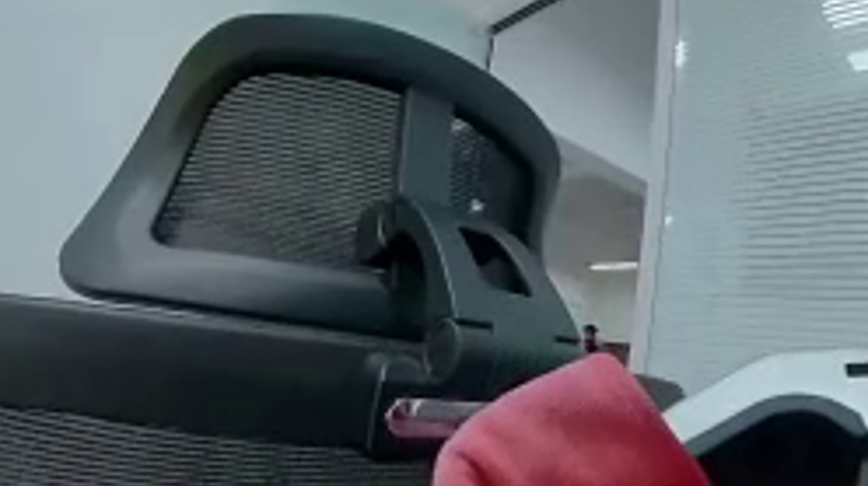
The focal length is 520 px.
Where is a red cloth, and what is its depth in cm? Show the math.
Location: (572, 473)
Edge pixels: (444, 446), (708, 483)
Span in pixels = √((708 - 444)² + (483 - 446)²) = 267 px
True span ≈ 7.5 cm
Distance from the camera = focal length × true span / span in pixels = 520 × 7.5 / 267 = 14.6 cm
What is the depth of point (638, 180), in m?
1.507
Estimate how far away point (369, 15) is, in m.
1.822
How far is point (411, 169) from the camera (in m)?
0.304
